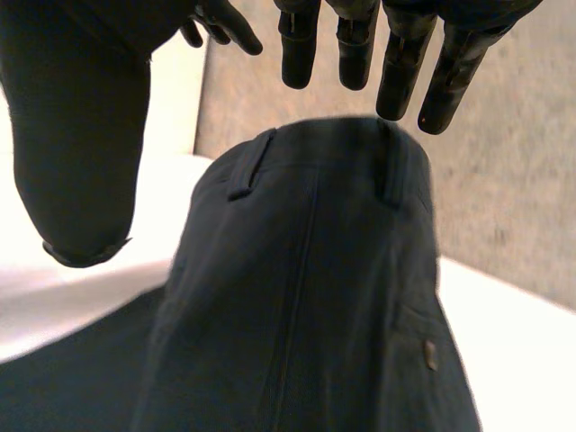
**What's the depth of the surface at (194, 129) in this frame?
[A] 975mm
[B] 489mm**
A

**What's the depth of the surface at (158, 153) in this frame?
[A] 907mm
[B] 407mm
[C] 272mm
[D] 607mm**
A

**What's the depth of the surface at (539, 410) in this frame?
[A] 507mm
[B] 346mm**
B

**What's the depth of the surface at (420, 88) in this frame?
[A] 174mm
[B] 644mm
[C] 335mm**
B

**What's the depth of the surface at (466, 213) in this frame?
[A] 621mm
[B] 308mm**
A

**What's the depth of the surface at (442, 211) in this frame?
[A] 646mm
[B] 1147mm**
A

